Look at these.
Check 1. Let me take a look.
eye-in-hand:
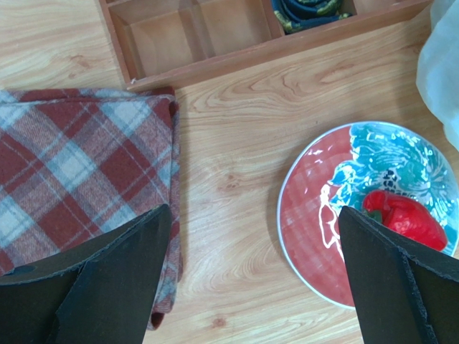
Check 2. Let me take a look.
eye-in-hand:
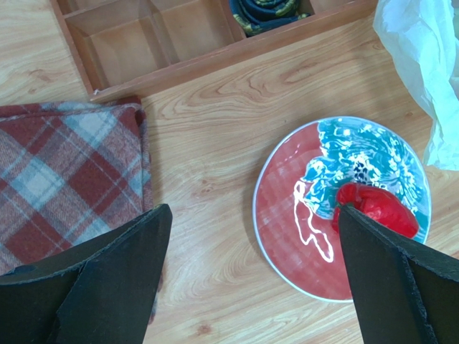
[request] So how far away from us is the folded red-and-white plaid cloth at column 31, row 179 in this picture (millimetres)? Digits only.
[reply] 344
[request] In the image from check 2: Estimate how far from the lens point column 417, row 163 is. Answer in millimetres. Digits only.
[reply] 351
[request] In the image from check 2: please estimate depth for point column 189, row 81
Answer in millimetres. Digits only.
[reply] 375
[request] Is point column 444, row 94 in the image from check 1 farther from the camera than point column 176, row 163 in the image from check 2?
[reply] No
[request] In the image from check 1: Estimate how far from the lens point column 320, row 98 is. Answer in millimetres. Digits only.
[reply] 367
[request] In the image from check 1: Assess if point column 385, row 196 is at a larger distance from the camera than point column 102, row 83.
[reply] No
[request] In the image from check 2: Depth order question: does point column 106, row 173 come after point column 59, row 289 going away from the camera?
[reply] Yes
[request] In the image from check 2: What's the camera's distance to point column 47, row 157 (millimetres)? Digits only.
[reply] 340
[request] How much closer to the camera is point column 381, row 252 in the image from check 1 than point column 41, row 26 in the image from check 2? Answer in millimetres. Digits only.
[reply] 278
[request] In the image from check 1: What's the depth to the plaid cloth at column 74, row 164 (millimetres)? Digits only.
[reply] 352
